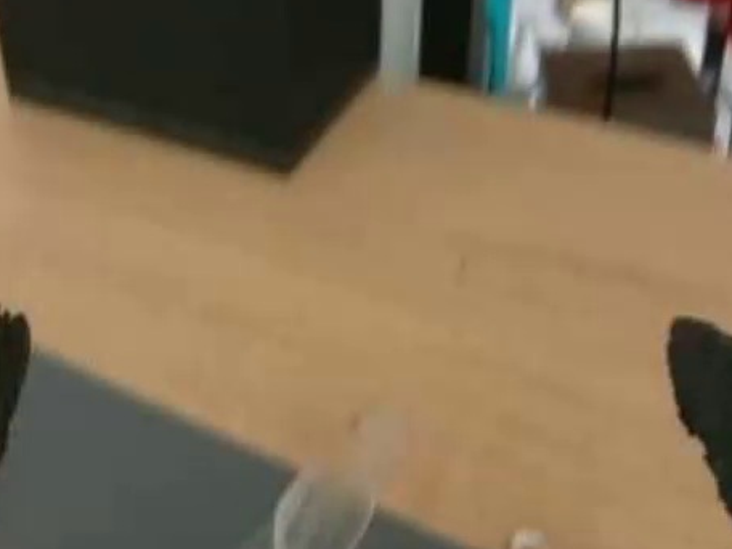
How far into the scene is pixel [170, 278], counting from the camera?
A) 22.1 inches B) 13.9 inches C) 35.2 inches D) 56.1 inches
B)

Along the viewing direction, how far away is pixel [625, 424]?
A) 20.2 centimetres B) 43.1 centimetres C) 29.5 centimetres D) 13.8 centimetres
C)

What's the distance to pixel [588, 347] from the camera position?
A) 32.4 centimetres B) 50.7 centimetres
A)

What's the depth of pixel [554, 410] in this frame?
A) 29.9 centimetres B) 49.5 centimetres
A)

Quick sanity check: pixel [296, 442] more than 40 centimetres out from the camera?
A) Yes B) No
B)

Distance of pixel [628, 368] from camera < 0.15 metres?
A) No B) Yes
A)

